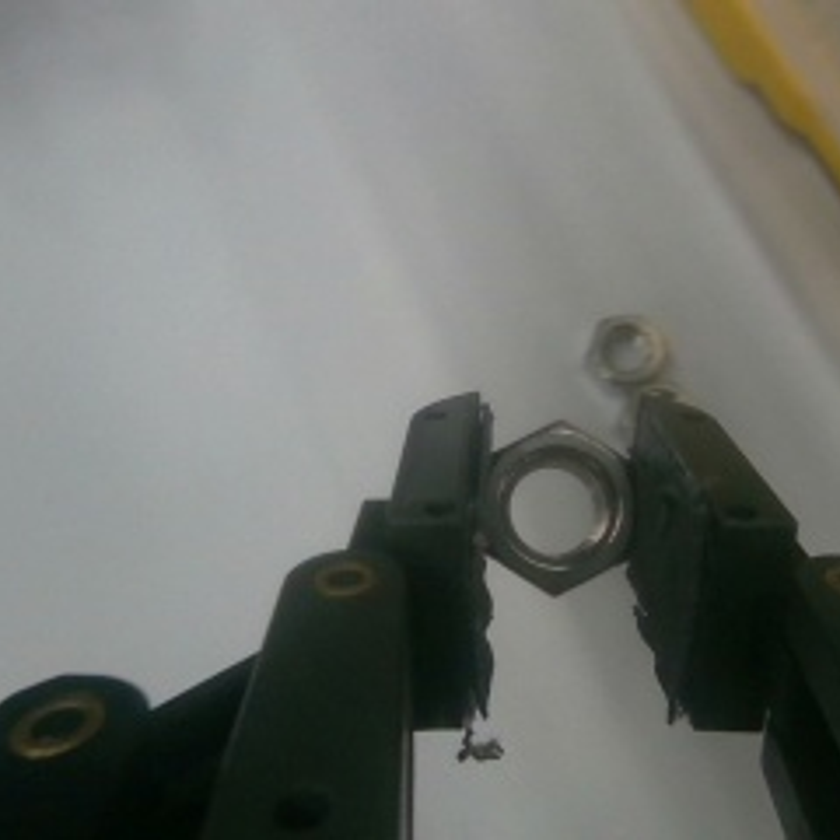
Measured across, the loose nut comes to 23 millimetres.
